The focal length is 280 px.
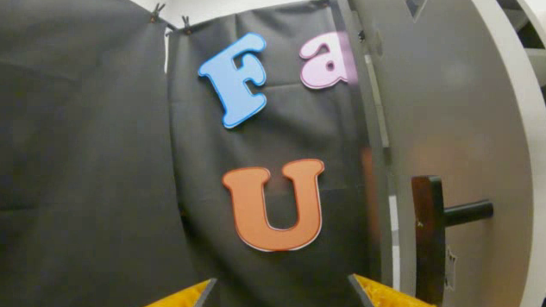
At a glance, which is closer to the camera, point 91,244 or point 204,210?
point 91,244

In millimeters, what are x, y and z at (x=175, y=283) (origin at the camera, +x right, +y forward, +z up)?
(-309, 733, -455)

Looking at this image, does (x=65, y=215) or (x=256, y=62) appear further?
(x=256, y=62)

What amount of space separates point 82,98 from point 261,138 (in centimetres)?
55.3

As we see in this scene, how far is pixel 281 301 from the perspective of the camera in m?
0.800

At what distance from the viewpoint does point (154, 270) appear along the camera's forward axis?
682 millimetres

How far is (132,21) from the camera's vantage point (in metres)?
0.736

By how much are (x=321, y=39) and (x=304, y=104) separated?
0.875 feet

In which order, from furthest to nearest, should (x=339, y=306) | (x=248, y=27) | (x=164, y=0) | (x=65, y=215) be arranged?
(x=164, y=0), (x=248, y=27), (x=339, y=306), (x=65, y=215)

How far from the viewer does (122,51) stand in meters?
0.704

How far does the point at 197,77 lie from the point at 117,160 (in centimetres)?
44.6

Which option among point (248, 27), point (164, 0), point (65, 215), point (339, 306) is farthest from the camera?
point (164, 0)

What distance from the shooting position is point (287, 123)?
2.810 ft

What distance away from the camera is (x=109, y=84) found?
0.663 metres

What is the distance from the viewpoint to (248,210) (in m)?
0.846

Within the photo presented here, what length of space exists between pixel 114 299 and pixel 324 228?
0.658m

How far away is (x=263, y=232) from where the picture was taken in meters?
0.829

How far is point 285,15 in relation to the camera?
87.3 centimetres

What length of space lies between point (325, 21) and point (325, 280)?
3.234ft

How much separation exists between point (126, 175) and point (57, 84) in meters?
0.342

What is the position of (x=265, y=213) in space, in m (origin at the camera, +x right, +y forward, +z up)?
(-0.025, 0.837, -0.211)

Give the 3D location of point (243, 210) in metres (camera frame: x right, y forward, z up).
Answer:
(-0.094, 0.848, -0.205)

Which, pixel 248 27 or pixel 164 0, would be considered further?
pixel 164 0
